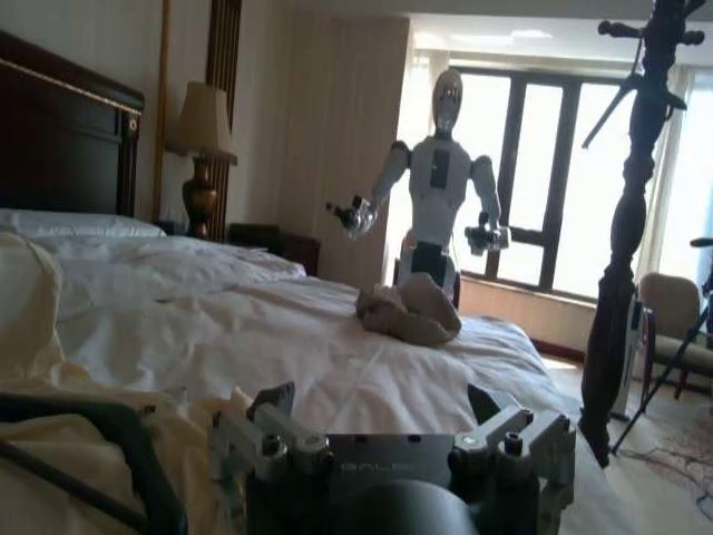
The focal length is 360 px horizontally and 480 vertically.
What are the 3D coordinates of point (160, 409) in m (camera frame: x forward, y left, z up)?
(0.496, 0.276, -0.138)

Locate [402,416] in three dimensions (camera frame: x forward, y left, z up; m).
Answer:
(0.599, -0.069, -0.174)

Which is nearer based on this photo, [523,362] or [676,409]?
[523,362]

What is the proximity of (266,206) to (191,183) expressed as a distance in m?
1.336

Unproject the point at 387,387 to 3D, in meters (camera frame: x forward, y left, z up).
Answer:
(0.693, -0.050, -0.159)

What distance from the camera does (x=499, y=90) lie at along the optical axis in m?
4.256

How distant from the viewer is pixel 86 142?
1725 mm

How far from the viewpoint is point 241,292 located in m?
1.232

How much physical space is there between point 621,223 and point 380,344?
748 mm

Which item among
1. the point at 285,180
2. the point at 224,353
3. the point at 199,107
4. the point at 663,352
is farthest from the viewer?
the point at 285,180

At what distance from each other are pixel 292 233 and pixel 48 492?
3470 mm

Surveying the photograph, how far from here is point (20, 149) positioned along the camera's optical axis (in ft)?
4.846

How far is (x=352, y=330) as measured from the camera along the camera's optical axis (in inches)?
42.54

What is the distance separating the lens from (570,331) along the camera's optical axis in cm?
413.2

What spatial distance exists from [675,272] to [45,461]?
15.879 ft

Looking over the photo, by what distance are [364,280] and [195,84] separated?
197.2 cm

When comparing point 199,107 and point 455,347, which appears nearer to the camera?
point 455,347

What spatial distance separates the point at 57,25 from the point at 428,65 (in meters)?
3.561

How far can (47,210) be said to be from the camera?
1.590 m

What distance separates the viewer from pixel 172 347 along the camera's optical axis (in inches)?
28.97

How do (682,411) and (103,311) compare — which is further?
(682,411)

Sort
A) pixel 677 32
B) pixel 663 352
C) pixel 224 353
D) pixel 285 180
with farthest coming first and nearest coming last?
pixel 285 180
pixel 663 352
pixel 677 32
pixel 224 353

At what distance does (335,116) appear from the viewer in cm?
363.1
